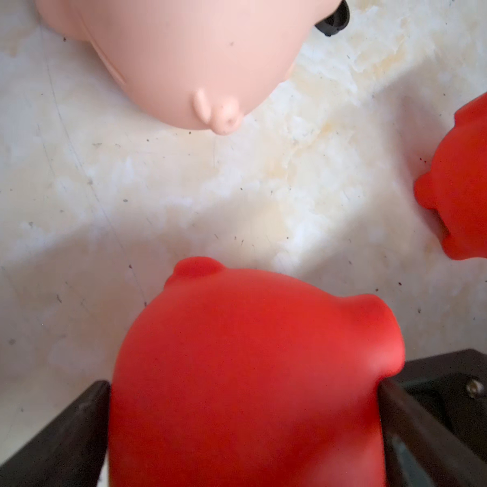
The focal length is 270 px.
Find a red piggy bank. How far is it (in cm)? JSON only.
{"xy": [255, 362], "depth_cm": 7.8}
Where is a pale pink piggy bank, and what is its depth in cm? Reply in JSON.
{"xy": [198, 58], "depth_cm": 9.9}
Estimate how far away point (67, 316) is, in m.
0.139
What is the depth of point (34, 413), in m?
0.130
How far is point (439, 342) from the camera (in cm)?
22.4
